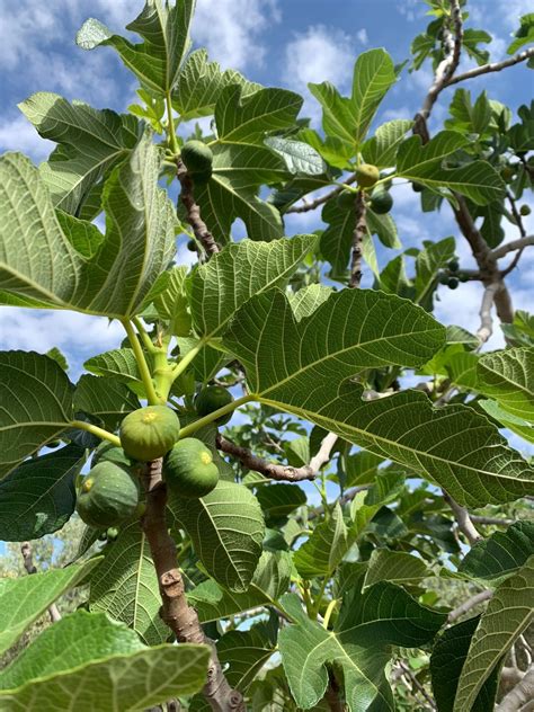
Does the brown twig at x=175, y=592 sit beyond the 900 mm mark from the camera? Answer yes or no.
No

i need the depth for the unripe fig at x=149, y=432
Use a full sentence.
Relative to the camera, the unripe fig at x=149, y=432 sits at a depth of 649 mm.

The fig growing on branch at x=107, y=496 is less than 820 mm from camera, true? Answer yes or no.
Yes

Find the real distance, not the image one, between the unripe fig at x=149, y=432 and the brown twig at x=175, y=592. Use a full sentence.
The brown twig at x=175, y=592 lies at a distance from the unripe fig at x=149, y=432 of about 103 mm.

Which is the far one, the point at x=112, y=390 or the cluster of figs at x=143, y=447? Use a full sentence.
For the point at x=112, y=390 versus the cluster of figs at x=143, y=447, the deeper object is the point at x=112, y=390.

